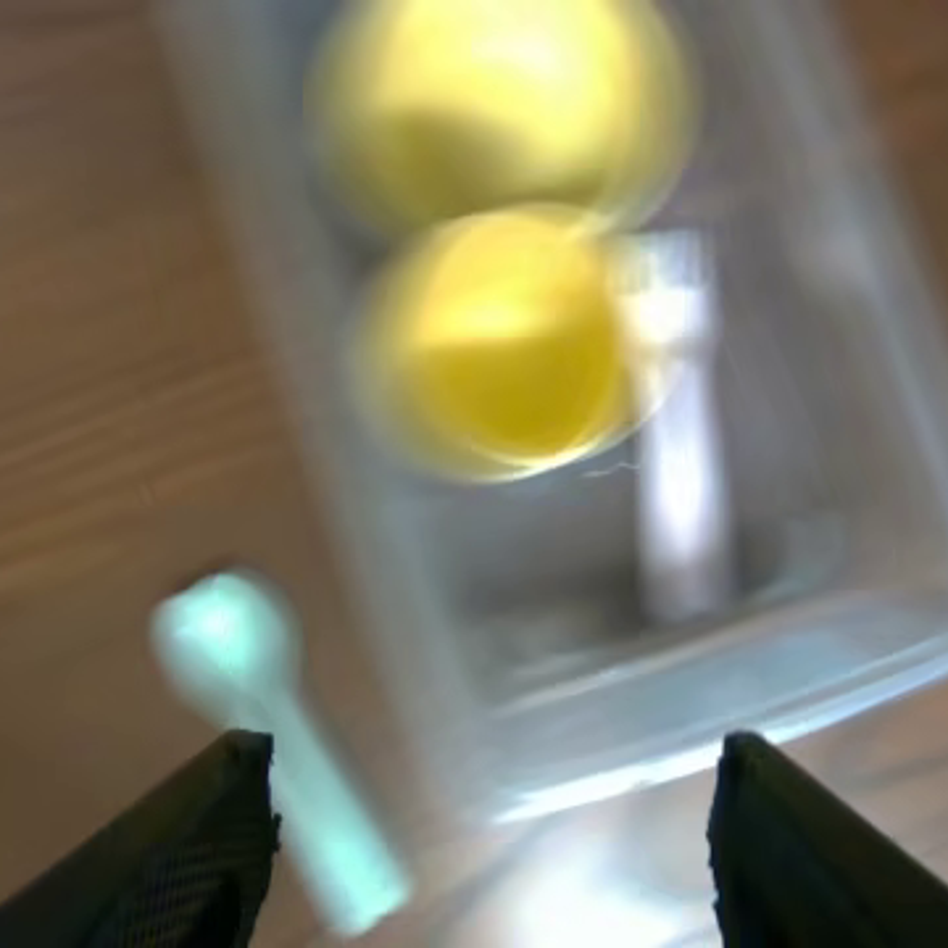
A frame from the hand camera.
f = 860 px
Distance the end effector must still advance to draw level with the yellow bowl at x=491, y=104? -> 30.7 cm from the fingertips.
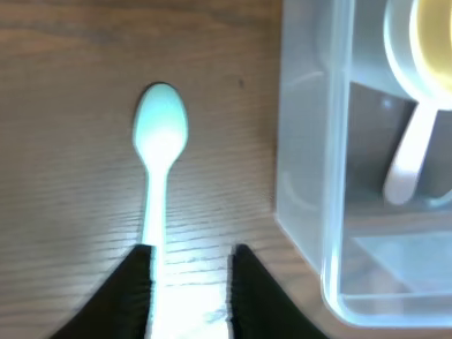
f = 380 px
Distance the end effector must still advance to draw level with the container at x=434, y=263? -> 10.5 cm from the fingertips.
